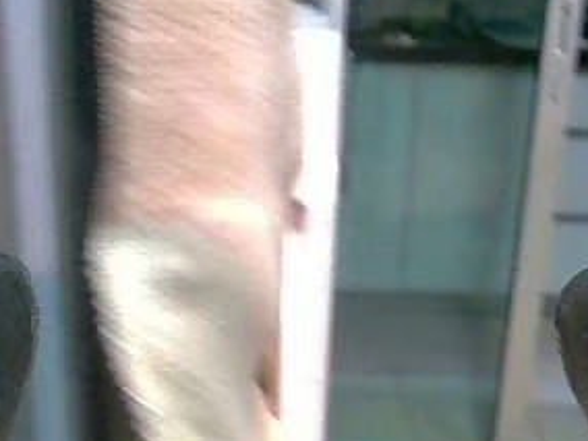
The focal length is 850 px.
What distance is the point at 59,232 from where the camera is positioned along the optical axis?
0.173m

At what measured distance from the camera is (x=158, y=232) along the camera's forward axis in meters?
0.181

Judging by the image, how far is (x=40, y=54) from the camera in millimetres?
166

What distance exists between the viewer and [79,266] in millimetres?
176

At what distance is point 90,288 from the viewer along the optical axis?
0.576 feet

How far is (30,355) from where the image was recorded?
0.104 m

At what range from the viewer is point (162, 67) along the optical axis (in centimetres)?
18.0

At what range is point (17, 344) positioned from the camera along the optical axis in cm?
9.6

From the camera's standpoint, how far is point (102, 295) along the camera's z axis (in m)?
0.175
